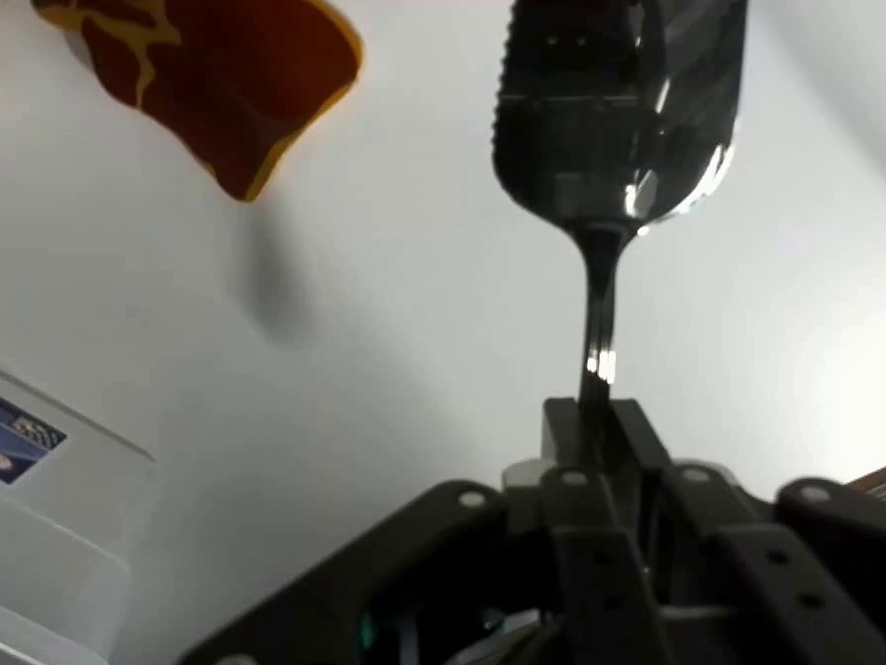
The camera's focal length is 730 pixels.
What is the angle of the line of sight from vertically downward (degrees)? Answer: 22
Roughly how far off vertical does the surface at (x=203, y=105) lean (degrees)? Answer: 89
